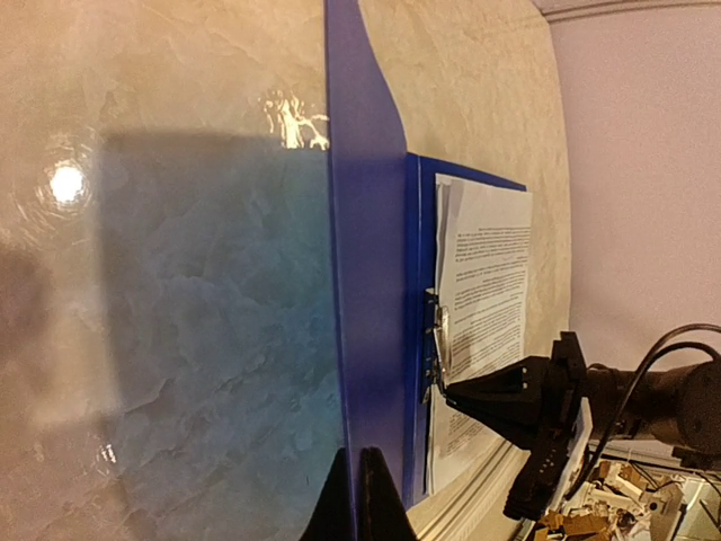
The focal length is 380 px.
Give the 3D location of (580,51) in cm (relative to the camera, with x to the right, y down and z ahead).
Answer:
(48.4, -46.3, 64.6)

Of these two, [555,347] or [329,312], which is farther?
[555,347]

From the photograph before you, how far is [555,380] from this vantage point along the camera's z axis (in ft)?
0.78

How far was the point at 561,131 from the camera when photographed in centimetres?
64.6

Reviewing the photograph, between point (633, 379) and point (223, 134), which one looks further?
point (633, 379)

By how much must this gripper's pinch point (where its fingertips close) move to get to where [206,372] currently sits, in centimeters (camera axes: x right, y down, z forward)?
(-7.3, -0.1, 7.7)

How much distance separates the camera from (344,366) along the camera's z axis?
0.24 metres

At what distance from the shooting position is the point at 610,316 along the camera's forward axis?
27.54 inches

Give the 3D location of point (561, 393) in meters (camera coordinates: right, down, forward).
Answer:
(0.143, 0.091, 0.233)

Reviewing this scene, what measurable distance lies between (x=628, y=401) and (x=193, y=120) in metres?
0.33

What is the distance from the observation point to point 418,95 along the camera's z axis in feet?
0.94

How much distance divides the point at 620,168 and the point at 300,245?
733mm

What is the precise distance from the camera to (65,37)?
0.352 feet

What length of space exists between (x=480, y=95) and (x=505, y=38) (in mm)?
156

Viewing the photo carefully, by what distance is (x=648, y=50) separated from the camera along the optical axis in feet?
1.79

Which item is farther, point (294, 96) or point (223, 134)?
point (294, 96)

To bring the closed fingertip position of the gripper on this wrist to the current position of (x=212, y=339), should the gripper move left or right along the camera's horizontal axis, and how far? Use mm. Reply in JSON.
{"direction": "left", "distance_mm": 70}

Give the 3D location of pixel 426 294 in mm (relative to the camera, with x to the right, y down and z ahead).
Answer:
(54, 23, 296)

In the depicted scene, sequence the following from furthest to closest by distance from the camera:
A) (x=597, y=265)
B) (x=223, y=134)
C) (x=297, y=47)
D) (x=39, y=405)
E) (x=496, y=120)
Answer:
(x=597, y=265)
(x=496, y=120)
(x=297, y=47)
(x=223, y=134)
(x=39, y=405)

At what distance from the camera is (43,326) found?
0.375ft

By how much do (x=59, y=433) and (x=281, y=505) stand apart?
14.2cm

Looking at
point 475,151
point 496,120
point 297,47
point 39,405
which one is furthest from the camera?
point 496,120

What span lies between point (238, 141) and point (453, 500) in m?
0.43

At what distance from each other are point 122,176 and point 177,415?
111 millimetres

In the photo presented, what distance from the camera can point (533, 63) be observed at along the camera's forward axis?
0.52m

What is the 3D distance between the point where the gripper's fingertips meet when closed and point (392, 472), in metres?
0.23

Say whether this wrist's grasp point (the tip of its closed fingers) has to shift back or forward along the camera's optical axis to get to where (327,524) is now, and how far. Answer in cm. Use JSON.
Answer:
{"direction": "back", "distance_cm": 3.3}
